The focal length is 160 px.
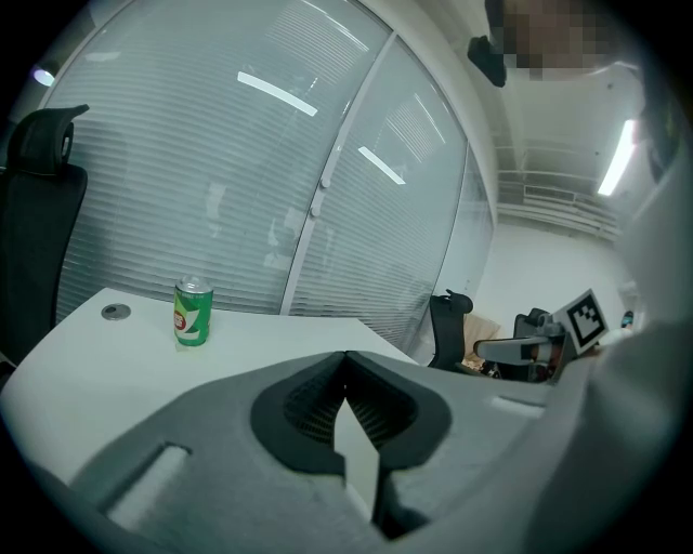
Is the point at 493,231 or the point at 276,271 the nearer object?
the point at 276,271

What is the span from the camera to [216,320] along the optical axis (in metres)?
0.307

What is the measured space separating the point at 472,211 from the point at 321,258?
5.634ft

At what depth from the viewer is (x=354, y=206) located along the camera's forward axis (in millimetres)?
576

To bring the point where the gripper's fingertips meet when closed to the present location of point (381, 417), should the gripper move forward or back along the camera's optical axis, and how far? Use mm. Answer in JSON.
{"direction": "back", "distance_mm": 42}

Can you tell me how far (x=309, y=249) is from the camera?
0.521m

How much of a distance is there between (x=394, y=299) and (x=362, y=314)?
239mm

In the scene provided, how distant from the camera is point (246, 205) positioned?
0.381 m

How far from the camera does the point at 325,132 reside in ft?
1.414

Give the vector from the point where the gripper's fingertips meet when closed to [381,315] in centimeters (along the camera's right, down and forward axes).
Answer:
(18.1, 17.5, 75.3)

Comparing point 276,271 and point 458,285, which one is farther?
point 458,285

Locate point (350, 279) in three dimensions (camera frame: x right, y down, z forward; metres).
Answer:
(0.013, 0.025, 0.659)

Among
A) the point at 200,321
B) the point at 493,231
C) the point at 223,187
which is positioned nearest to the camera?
the point at 200,321

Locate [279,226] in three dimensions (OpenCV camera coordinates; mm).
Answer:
(-197, -138, 451)

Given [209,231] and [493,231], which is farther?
[493,231]

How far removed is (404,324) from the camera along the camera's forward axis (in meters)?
1.057

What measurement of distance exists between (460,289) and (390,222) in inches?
62.36

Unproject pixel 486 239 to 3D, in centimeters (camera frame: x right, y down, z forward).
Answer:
(224.9, -54.8, 213.5)

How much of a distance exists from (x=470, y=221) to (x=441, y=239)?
72.7 cm

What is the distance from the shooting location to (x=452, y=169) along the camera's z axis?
0.955 metres

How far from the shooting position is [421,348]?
1.452 metres

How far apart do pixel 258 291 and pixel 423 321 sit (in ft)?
4.146

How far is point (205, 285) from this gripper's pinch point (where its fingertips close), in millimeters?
269

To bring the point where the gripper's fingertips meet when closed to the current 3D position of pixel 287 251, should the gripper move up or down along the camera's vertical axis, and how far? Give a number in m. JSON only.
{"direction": "up", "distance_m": 0.122}

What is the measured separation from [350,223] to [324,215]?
4.30 inches

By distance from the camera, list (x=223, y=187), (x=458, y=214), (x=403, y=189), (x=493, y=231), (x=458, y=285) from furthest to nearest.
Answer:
(x=493, y=231), (x=458, y=285), (x=458, y=214), (x=403, y=189), (x=223, y=187)

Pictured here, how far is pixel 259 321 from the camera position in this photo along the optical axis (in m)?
0.384
